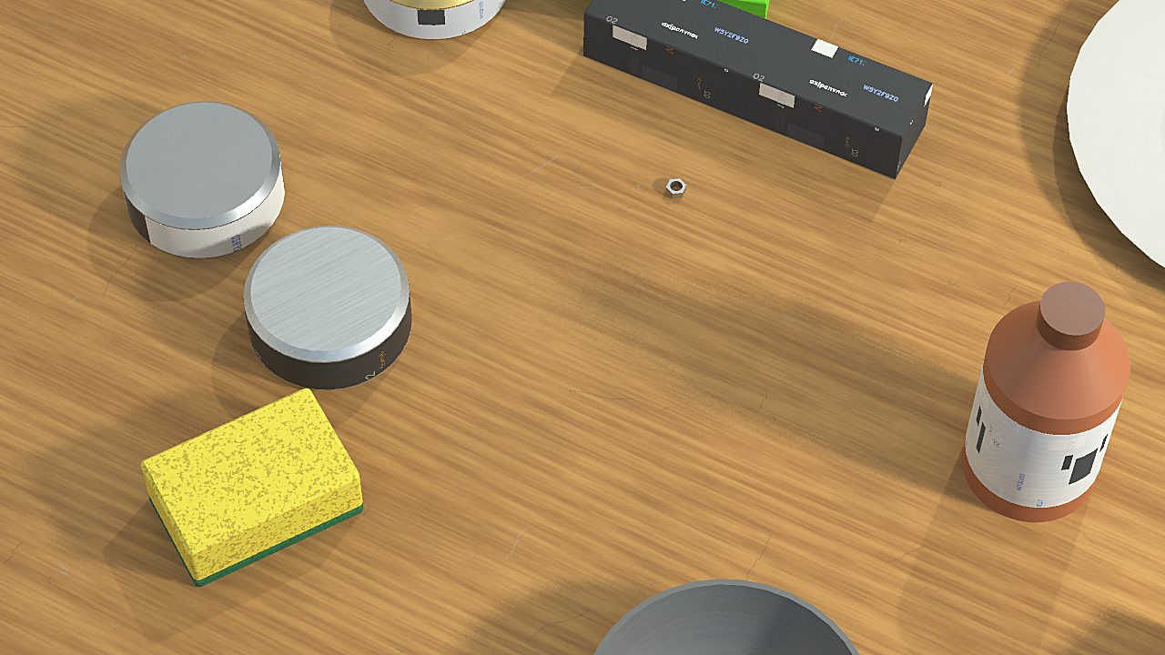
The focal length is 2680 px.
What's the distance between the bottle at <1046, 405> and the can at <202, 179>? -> The bottle at <1046, 405> and the can at <202, 179> sit about 0.46 m from each other.
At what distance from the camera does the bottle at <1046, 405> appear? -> The bottle at <1046, 405> has a depth from the camera of 1.25 m.
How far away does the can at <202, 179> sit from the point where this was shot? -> The camera depth at the can at <202, 179> is 1.41 m.
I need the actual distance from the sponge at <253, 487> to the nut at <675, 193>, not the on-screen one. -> The actual distance between the sponge at <253, 487> and the nut at <675, 193> is close to 0.29 m.
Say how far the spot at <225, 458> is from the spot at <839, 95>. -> The distance from the spot at <225, 458> to the spot at <839, 95> is 0.39 m.
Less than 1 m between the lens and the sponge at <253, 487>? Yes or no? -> No.
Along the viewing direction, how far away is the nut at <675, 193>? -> The depth of the nut at <675, 193> is 1.44 m.
